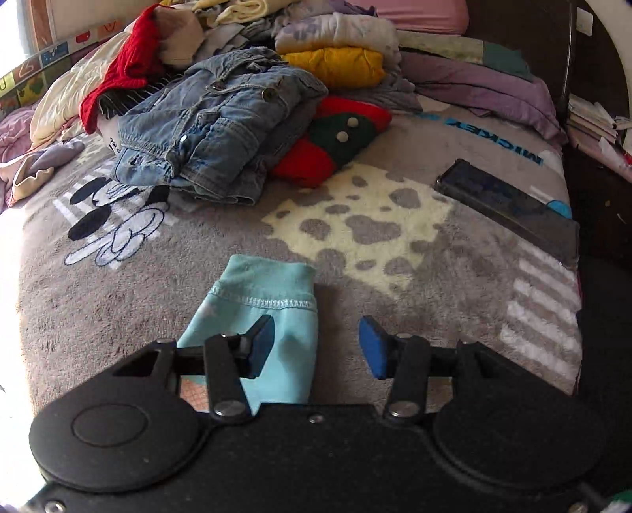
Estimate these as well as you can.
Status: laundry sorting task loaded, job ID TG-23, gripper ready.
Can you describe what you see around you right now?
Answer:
I'm looking at a grey patterned blanket with a pile of clothes and other fabrics heaped toward the back. A light teal item of clothing lies near my gripper, and a dark, flat rectangular object rests on the right side. Some papers or books are stacked farther back on the right.
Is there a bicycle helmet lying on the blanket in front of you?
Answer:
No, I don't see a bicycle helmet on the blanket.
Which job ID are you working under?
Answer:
Job ID TG-23.
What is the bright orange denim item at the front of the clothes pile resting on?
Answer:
The denim item is blue, not bright orange, and it is resting on the grey patterned blanket.
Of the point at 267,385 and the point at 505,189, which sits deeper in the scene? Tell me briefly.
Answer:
The point at 505,189 is farther.
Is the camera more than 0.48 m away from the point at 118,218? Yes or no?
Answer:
No.
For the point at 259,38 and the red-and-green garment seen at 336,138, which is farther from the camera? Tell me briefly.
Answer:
The point at 259,38, it's more distant.
